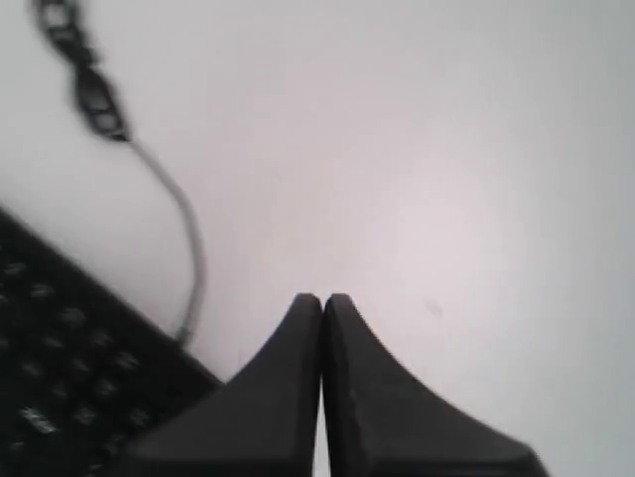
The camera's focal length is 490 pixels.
(1) In terms of distance to the camera, which is greater: the spot at pixel [410, 61] or the spot at pixel [160, 392]?
Solution: The spot at pixel [410, 61], by depth.
(2) Give me the range from the camera to the spot at pixel [460, 35]. I need it in inches.
Solution: I'd say 14 inches.
(3) what depth is the spot at pixel [618, 417] at
I need it in inches.
Solution: Roughly 12 inches from the viewpoint.
